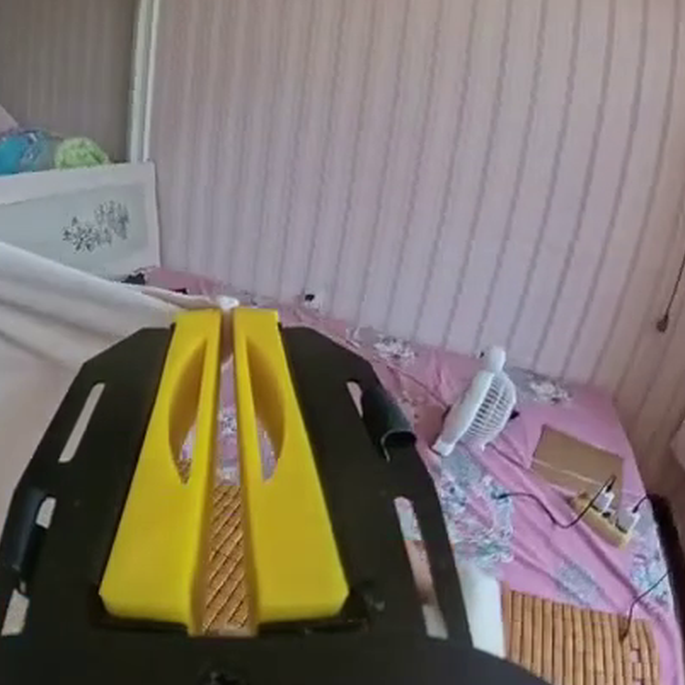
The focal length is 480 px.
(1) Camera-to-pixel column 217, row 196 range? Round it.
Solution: approx. 2.2 m
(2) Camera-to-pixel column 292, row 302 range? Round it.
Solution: approx. 2.3 m
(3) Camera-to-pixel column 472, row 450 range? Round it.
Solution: approx. 1.4 m
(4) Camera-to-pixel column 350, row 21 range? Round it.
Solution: approx. 1.8 m
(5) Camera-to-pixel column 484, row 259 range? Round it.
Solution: approx. 2.0 m
